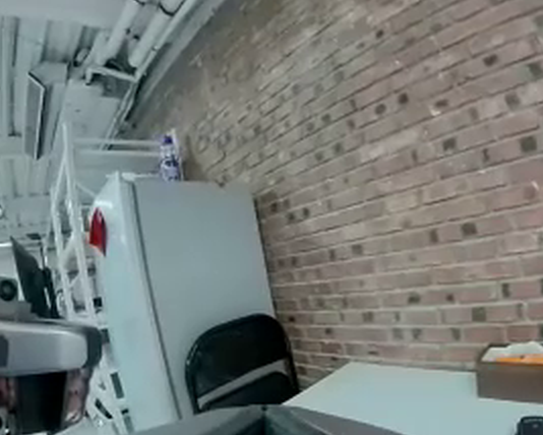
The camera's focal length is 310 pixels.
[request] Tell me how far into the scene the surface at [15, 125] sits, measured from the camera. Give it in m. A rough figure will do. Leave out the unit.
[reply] 2.57
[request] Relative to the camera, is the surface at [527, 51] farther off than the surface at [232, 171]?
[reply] No
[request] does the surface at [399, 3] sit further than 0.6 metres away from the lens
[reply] Yes
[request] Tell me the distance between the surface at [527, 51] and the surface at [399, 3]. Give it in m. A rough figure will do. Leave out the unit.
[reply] 0.42
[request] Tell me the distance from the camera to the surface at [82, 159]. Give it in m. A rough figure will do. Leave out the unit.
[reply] 1.47
